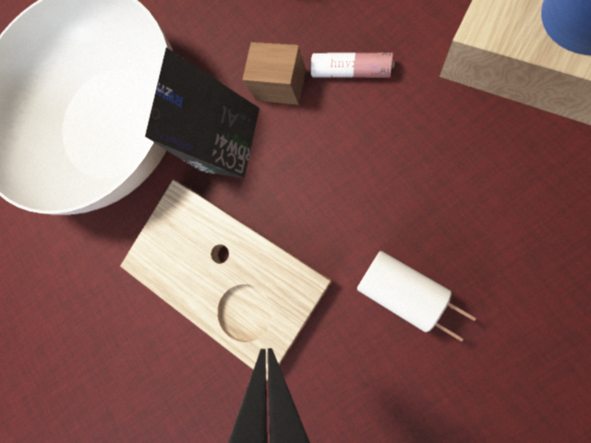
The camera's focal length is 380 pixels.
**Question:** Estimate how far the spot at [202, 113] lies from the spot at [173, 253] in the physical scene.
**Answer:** 9 cm

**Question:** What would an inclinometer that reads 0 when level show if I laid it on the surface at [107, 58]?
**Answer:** 32°

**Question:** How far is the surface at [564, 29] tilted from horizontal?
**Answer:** 90°

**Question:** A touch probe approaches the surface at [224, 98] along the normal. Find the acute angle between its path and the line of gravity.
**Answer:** 65°

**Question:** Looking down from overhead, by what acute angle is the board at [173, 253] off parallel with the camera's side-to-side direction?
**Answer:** 32°

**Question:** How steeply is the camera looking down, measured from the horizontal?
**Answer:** 77°

